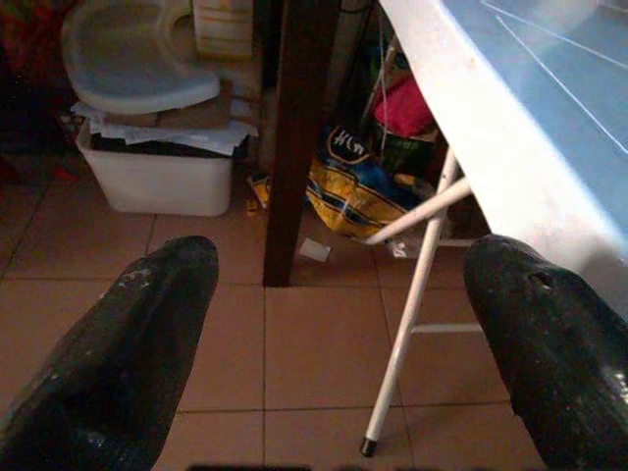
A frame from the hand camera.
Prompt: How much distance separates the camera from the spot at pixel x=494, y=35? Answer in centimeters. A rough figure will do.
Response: Approximately 20 centimeters.

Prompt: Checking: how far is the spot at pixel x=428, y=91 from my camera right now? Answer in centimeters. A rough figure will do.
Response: Approximately 24 centimeters.

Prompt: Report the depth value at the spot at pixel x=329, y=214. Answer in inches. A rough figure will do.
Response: Approximately 34 inches.

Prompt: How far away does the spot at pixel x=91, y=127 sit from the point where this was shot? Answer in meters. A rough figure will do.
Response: Approximately 0.77 meters.

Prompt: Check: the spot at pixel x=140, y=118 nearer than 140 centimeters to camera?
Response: Yes.

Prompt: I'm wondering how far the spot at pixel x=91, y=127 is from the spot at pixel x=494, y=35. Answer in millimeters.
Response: Approximately 785 millimeters.

